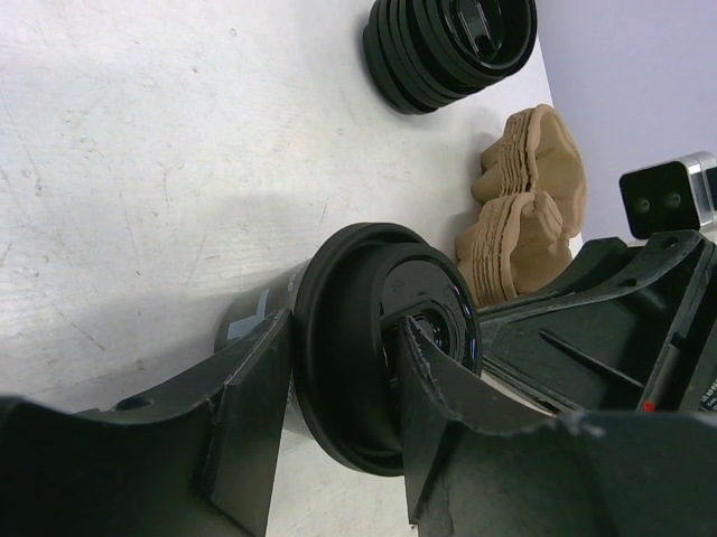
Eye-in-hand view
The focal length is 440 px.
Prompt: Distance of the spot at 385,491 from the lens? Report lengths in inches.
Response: 10.3

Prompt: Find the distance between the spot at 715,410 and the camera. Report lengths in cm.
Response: 17.9

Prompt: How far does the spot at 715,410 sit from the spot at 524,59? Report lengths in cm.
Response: 22.2

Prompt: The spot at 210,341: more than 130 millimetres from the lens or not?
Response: yep

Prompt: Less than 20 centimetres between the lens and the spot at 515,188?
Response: nope

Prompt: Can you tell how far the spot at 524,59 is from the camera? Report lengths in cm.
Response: 28.1

